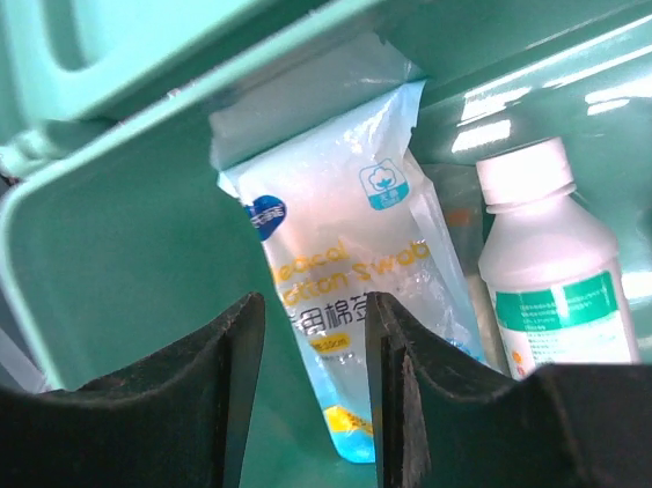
Q: Would point (621, 467) be farther from the viewpoint than the swab bag @ (350, 222)? Reply YES or NO.
A: NO.
Q: What distance separates the swab bag @ (350, 222) from point (621, 467)?
A: 5.3 inches.
Q: How much farther from the camera is point (218, 152) than point (2, 239)?
A: 1.5 inches.
Q: I'd like the distance from the camera to point (605, 140).
A: 6.4 inches.
